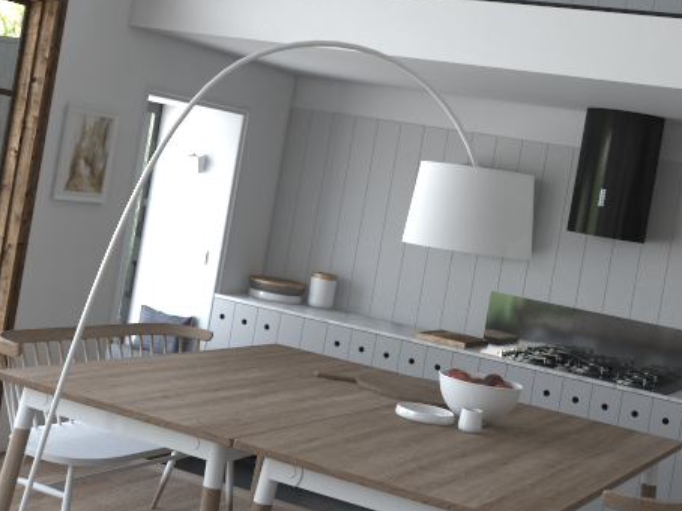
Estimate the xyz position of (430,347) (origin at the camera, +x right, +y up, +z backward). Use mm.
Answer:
(484, -499, -7358)

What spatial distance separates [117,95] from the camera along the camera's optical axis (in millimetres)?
6671

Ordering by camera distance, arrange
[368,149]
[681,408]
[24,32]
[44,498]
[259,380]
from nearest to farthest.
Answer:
[259,380] < [44,498] < [24,32] < [681,408] < [368,149]

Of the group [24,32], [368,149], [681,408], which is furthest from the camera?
[368,149]

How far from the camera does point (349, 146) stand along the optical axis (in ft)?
26.9

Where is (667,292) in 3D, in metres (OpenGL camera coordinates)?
(1.77, -0.19, -7.39)

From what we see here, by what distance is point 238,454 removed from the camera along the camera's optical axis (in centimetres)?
421

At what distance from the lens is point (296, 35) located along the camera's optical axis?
6.23 meters

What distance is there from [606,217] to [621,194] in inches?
5.6

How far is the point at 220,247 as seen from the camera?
26.0ft

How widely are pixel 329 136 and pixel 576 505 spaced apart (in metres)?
4.56

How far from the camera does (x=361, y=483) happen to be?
3.84 m

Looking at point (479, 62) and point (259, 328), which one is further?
point (259, 328)

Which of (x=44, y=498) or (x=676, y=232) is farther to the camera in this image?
(x=676, y=232)

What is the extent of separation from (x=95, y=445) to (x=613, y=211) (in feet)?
11.0

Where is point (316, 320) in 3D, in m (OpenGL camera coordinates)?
(-0.14, -0.37, -7.65)

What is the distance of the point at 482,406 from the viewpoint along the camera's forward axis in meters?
4.91

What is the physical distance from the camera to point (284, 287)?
8021mm

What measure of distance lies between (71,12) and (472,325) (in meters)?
3.06

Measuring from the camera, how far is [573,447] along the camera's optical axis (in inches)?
193

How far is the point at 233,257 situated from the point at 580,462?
3.78m

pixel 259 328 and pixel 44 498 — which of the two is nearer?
pixel 44 498

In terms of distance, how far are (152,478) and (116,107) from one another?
186 centimetres
